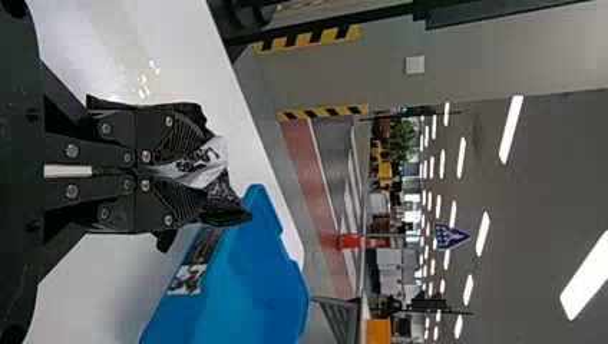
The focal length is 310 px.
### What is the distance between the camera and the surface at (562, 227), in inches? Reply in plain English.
Along the camera's viewing axis, the surface at (562, 227) is 129.6 inches out.

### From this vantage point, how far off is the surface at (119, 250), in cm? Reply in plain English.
The surface at (119, 250) is at a depth of 29.1 centimeters.

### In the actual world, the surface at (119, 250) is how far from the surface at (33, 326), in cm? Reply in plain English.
distance from the surface at (119, 250) to the surface at (33, 326) is roughly 8.1 centimeters

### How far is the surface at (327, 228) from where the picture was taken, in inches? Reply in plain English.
The camera is separated from the surface at (327, 228) by 174.9 inches.

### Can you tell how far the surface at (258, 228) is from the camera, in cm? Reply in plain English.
From the viewpoint of this photo, the surface at (258, 228) is 45.8 centimeters away.

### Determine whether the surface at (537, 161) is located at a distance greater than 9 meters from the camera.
No

